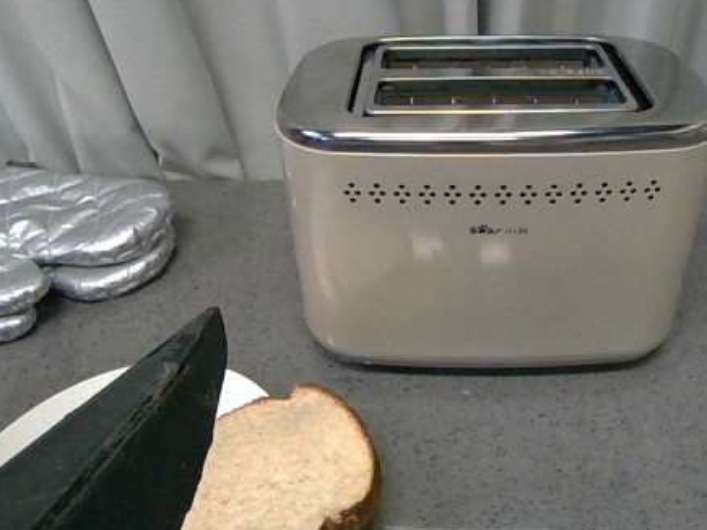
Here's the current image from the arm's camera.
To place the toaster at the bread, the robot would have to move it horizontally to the left in the image.
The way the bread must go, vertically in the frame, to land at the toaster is up.
